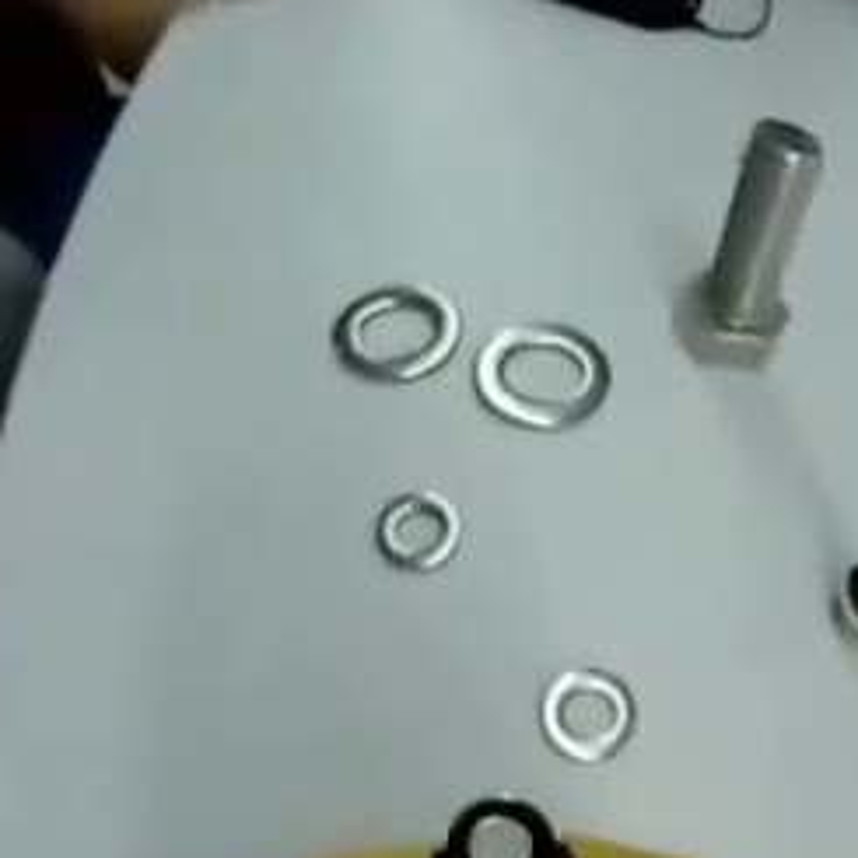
Prompt: Before I do anything, I need to know how wide the small washer @ <537, 337> is.
a. 0.071 m b. 0.035 m c. 0.145 m
Response: b

